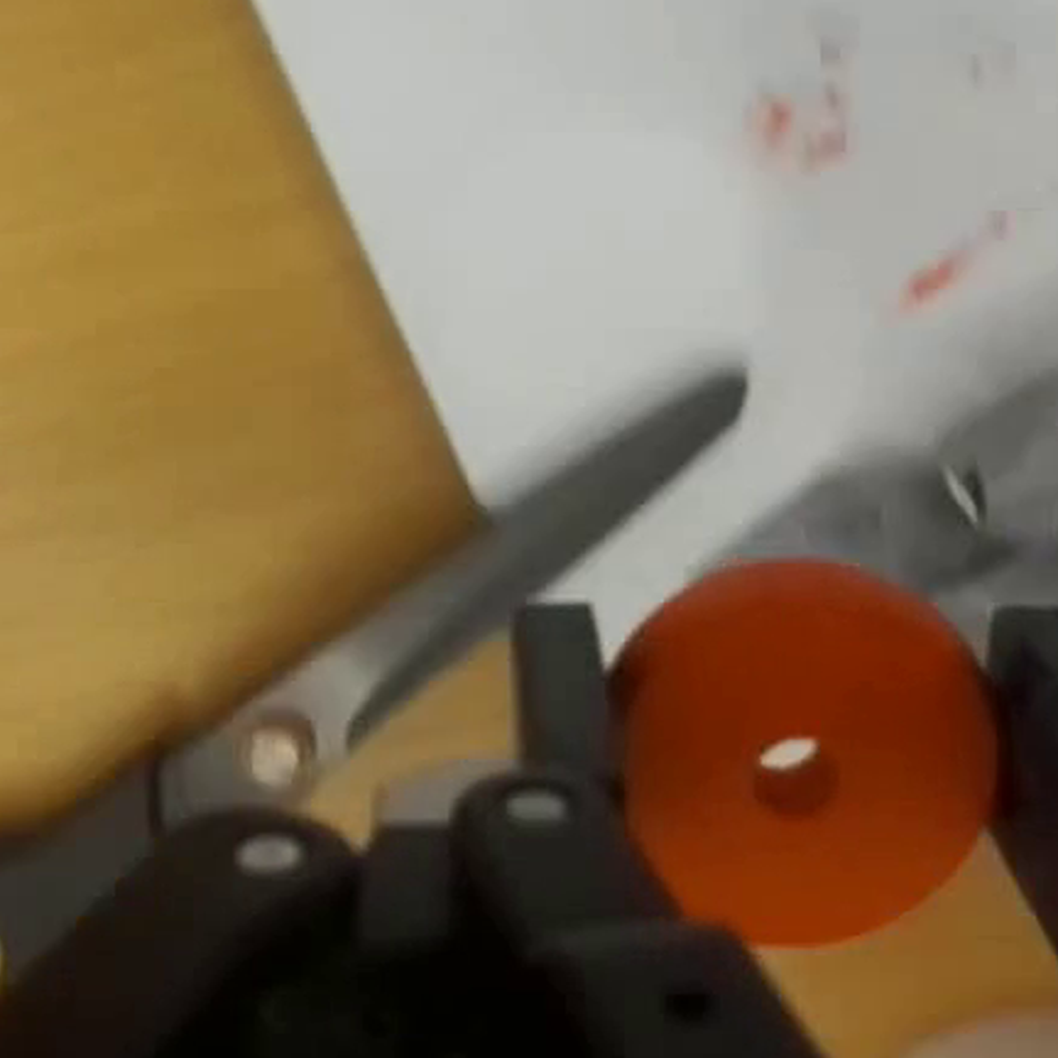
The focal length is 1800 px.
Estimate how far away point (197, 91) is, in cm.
21.8
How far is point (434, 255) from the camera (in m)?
0.23
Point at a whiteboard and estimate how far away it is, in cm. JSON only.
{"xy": [566, 28], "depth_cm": 21.2}
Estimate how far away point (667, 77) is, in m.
0.21
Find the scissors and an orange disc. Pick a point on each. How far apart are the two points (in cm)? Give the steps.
Scissors: at (287, 745), depth ≈ 25.5 cm
Orange disc: at (809, 848), depth ≈ 16.7 cm
Offset across the image ≈ 5.8 cm
Depth offset = 25.5 - 16.7 = 8.8 cm
Distance = √(offset across the image² + depth offset²) = √(5.8² + 8.8²) = 10.5 cm
